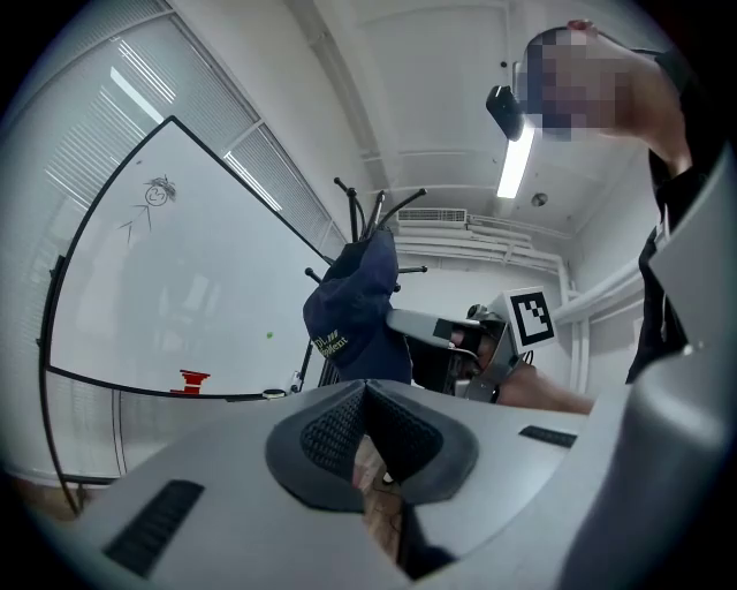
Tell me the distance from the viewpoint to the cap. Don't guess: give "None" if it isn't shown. 19.3 cm
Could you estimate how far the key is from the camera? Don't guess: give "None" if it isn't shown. None
